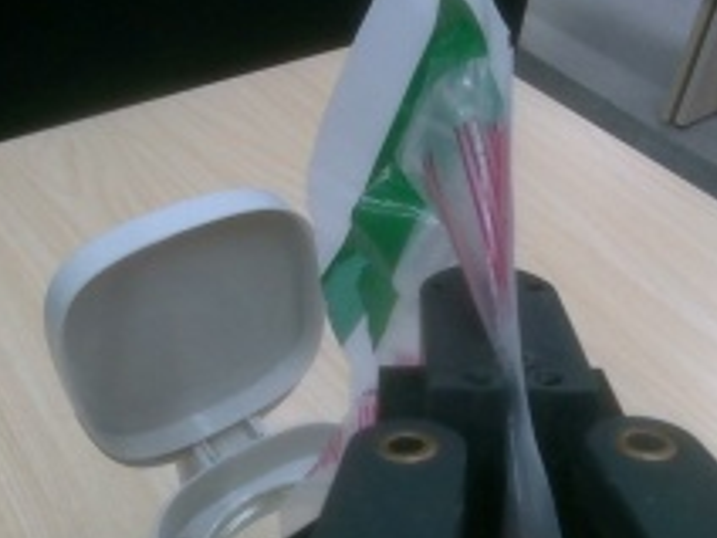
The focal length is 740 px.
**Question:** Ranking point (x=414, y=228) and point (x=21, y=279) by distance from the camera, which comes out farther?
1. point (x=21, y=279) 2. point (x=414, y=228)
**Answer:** 1

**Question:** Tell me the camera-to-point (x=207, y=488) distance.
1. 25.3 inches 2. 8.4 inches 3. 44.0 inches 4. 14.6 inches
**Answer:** 2

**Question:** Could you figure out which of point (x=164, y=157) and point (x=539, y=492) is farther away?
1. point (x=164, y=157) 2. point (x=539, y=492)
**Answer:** 1

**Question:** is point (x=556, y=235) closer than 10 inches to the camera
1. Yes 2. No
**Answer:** 2

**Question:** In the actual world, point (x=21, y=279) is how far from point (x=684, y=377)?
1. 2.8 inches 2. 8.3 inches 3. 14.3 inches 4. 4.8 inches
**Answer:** 3

